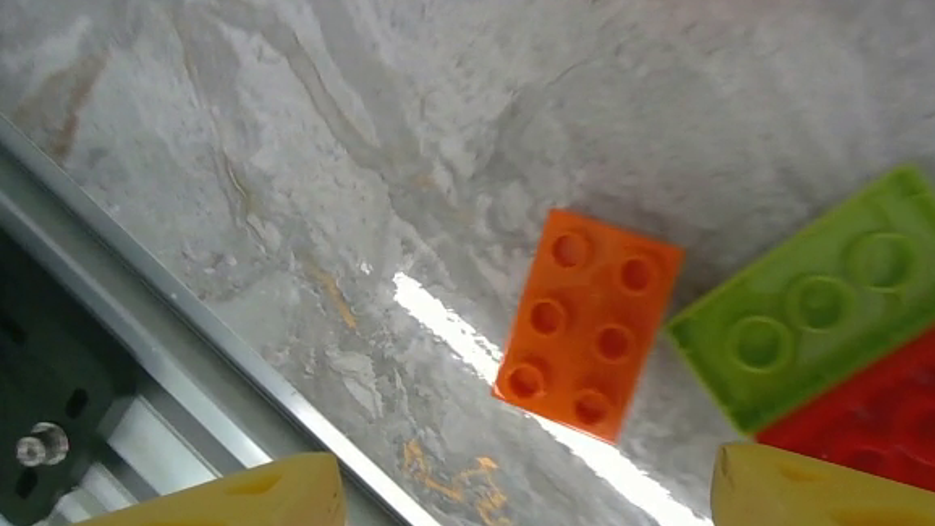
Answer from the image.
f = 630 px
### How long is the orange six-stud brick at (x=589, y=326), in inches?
About 1.8 in

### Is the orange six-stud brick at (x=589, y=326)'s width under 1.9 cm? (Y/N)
N

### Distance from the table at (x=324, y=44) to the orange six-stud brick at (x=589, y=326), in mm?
About 110 mm

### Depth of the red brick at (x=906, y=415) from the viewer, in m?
About 0.128 m

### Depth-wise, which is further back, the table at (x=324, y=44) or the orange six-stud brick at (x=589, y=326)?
The table

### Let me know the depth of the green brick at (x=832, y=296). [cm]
About 13.9 cm

